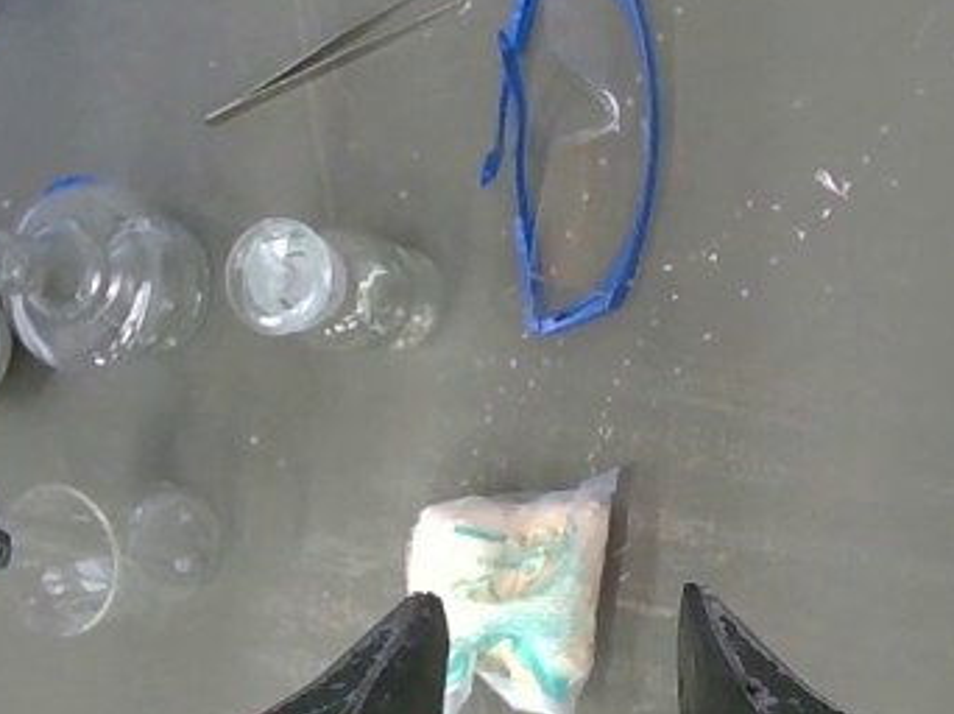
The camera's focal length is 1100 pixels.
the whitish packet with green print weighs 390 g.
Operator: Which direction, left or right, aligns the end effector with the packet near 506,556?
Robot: left
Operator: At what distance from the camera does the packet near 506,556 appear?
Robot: 41 cm
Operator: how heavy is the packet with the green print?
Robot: the packet weighs 390 g.
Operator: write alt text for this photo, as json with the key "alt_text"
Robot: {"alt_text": "a grey surface seen from above with clear glassware, metal tweezers, blue-framed safety glasses and a whitish plastic packet near two dark gripper fingers"}
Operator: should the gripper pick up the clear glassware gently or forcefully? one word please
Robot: gently
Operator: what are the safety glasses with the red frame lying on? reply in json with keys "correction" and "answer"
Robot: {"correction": "the frame is blue, not red", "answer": "a grey surface"}
